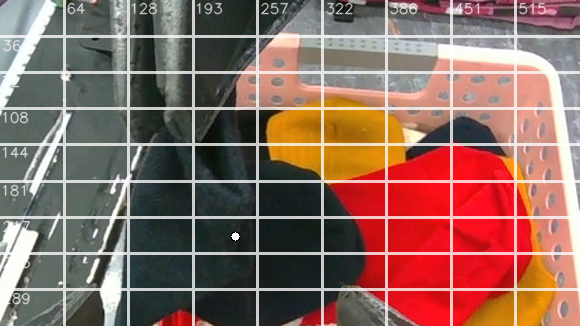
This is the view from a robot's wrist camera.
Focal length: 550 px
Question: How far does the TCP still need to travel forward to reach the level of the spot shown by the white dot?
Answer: 0.8 centimeters

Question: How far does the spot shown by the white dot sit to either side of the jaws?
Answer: 0.4 centimeters right

